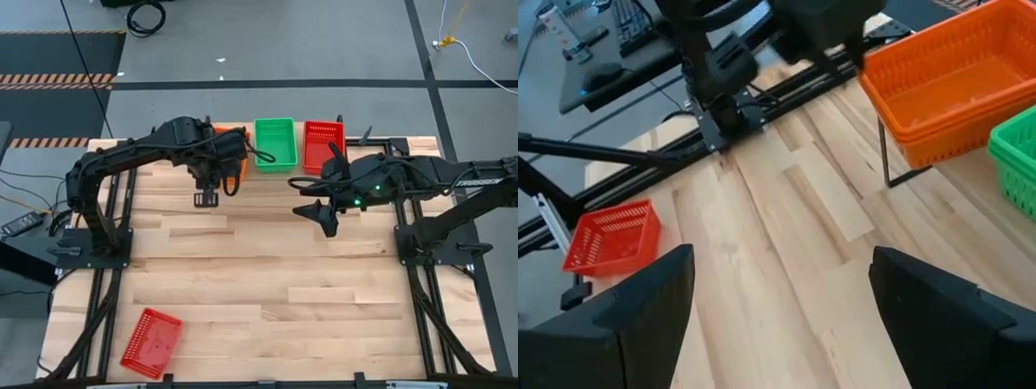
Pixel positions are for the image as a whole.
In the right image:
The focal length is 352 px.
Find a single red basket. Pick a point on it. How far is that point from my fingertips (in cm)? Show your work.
Where the fingertips would meet: pixel (787, 257), depth: about 10.9 cm
Single red basket: pixel (610, 238), depth: about 64.9 cm
Ahead = object depth - fingertip depth = 64.9 - 10.9 = 54.0 cm
Right of the fingertips: about -27.4 cm
Down from the fingertips: about 5.7 cm
Straight-line distance = sqrt(ahead^2 + right^2 + down^2) = sqrt(54.0^2 + (-27.4)^2 + 5.7^2) = 60.8 cm
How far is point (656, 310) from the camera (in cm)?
7.4
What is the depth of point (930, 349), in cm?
7.7
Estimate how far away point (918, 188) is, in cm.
49.0
